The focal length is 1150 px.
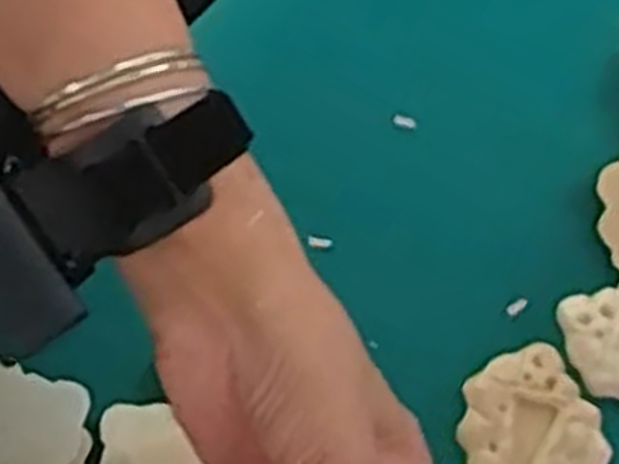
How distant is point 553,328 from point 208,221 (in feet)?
0.681

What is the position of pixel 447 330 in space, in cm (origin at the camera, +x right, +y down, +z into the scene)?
(5.7, 4.1, 48.4)

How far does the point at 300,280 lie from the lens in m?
0.338

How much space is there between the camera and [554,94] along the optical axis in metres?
0.524

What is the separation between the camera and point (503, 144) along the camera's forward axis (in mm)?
510

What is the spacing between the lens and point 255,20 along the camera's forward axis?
519 mm

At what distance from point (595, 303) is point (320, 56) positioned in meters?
0.160

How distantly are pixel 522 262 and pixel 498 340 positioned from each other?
0.119 feet

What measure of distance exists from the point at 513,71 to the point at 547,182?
0.057 metres

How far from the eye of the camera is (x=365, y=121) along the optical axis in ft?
1.656

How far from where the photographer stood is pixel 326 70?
0.514m

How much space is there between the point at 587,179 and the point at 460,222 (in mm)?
59

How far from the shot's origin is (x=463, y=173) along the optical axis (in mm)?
504

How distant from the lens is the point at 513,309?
0.489m

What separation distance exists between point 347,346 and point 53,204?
0.324ft

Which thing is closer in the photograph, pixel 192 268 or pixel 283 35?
pixel 192 268

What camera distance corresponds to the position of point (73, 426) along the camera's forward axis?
440mm

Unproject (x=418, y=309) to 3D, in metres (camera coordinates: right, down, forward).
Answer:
(0.046, 0.032, 0.487)

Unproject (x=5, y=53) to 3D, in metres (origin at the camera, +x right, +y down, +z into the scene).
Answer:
(-0.092, -0.054, 0.339)

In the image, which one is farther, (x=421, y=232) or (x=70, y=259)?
(x=421, y=232)
